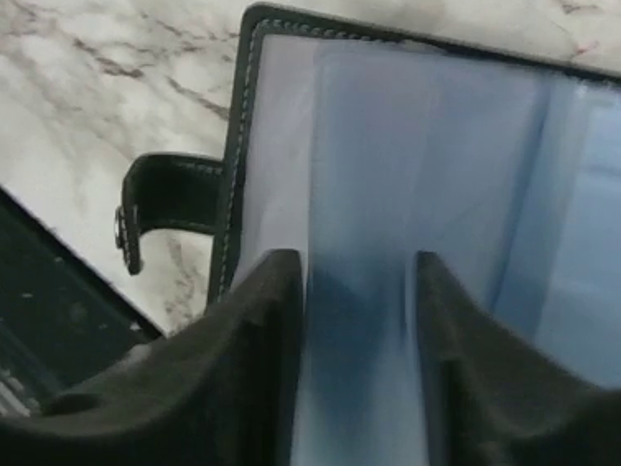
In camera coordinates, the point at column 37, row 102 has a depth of 0.26 m.
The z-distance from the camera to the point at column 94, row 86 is 0.24 m.
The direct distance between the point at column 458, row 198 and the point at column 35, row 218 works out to 0.18 m.
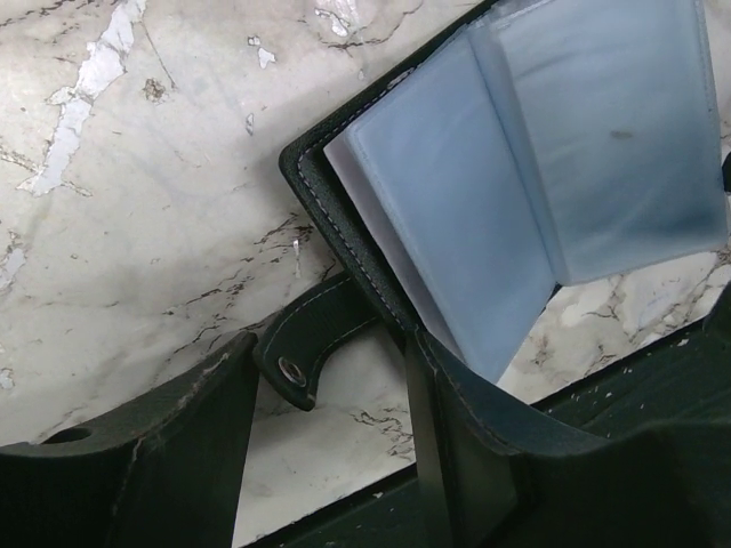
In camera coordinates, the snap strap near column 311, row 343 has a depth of 0.15 m.
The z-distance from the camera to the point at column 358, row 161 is 0.12 m.
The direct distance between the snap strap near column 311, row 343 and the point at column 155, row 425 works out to 0.07 m.
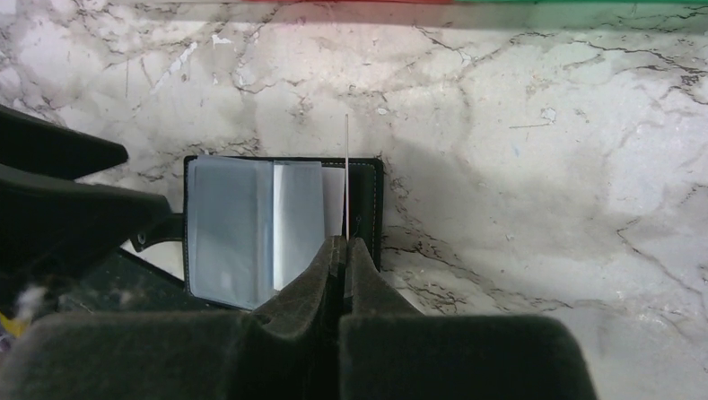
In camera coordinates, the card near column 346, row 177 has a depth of 0.21 m.
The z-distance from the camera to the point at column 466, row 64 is 0.19 m.
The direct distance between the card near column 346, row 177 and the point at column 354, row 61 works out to 0.07 m.
